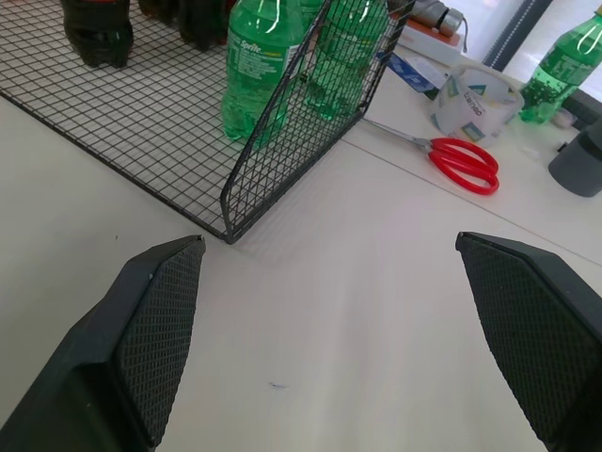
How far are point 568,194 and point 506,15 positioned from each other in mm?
629

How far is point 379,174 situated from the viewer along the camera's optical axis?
383mm

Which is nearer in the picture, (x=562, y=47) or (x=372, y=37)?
(x=372, y=37)

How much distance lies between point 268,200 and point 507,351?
250 millimetres

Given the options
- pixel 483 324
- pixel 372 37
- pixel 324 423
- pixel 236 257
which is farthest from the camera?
pixel 372 37

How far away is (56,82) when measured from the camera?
0.343 metres

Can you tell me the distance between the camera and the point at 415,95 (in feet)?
1.742

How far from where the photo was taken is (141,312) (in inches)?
2.50

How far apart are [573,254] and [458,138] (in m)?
0.187

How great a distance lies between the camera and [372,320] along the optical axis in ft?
0.885

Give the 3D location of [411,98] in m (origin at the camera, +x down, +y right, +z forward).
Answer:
(-0.178, 0.161, 0.519)

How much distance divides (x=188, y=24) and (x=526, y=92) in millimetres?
499

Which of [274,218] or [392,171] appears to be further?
[392,171]

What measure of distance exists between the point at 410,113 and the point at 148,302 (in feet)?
1.601

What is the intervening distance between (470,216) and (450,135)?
0.147 meters

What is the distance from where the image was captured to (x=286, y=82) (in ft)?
0.671

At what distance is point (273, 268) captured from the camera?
27.6cm

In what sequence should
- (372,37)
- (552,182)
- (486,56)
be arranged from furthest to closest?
(486,56), (552,182), (372,37)

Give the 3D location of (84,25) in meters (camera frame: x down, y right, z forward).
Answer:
(-0.184, -0.197, 0.339)

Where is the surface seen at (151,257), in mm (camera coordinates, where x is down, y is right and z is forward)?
(7, -30, 77)

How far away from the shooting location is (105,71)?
0.375 m

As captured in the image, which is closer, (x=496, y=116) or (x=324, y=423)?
(x=324, y=423)

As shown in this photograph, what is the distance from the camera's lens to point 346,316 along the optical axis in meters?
0.266
